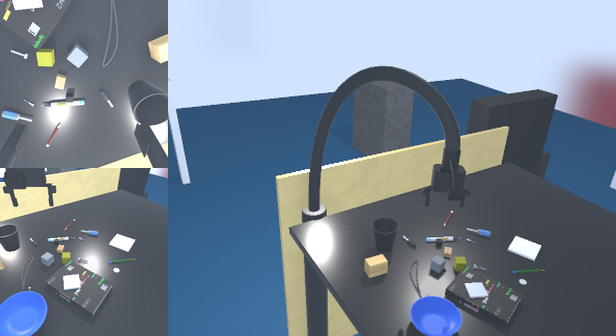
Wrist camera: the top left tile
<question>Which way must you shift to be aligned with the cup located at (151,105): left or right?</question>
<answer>right</answer>
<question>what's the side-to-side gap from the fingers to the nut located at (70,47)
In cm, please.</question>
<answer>2.5cm to the left</answer>
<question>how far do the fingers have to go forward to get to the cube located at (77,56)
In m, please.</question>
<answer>around 0.194m</answer>
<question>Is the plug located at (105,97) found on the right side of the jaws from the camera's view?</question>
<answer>yep</answer>
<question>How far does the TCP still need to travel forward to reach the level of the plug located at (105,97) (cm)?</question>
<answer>around 21.1cm</answer>
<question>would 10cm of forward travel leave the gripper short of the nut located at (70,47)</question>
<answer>yep</answer>
